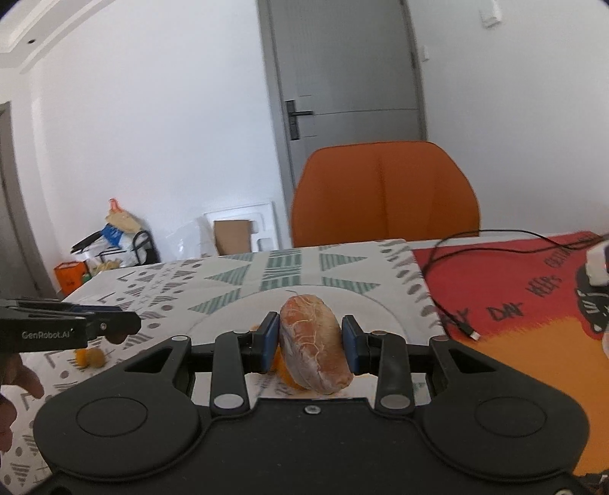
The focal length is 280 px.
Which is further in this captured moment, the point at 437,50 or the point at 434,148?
the point at 437,50

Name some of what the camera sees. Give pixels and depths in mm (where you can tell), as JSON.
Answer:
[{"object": "peeled pale orange citrus segment", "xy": [314, 348], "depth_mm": 110}, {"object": "red mat", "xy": [533, 289], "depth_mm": 291}, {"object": "black cable", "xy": [464, 327]}]

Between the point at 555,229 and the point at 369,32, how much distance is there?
1.410 metres

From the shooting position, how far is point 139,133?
1505 millimetres

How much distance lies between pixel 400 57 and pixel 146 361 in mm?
1768

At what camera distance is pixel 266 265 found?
1.484ft

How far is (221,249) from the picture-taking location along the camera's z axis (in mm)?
1736

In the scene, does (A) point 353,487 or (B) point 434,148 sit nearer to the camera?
(A) point 353,487

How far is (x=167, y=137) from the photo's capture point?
1.523m

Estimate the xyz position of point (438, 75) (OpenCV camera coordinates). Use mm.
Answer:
(621, -872, 1114)

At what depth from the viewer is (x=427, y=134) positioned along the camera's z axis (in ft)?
4.809

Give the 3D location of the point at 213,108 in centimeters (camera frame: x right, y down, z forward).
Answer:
(-59.1, -84.6, 145.7)

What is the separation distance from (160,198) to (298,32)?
53.42 inches

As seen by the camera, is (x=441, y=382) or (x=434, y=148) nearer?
(x=441, y=382)

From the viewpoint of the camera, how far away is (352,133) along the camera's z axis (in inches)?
58.96

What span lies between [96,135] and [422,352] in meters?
2.311

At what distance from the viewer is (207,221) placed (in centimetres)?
169.3

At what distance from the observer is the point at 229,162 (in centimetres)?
159.0
